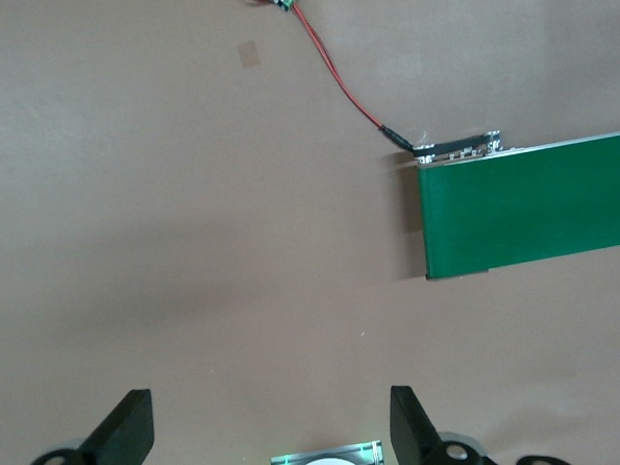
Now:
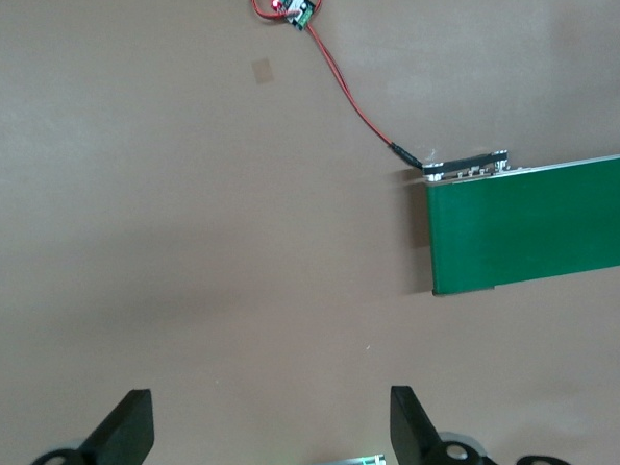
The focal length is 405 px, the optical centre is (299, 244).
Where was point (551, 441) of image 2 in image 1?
[548, 424]
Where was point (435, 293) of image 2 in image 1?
[428, 277]
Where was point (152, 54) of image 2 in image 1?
[135, 39]
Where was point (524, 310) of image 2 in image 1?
[520, 293]
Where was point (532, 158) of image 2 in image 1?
[526, 138]
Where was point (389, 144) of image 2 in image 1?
[379, 127]
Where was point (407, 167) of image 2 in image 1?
[399, 150]
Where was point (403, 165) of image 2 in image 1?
[395, 148]
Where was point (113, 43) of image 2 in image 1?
[94, 28]
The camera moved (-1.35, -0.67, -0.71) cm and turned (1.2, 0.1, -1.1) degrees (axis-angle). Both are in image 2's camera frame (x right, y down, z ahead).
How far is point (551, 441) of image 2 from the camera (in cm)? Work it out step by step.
Match in image 1: (548, 424)
Lens distortion: small
With the camera's turn undone = (548, 424) rotated by (-1.2, -0.1, 1.1) degrees = (546, 439)
Shift in x = 546 − 551 = -5 px, too small to triangulate
Depth by eye ≈ 69.5 cm
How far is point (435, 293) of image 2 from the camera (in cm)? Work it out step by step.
Match in image 1: (428, 277)
Lens distortion: small
With the camera's turn undone = (428, 277) rotated by (-1.2, -0.1, 1.1) degrees = (427, 288)
Shift in x = 427 − 435 = -8 px, too small to triangulate
Depth by eye ≈ 55.8 cm
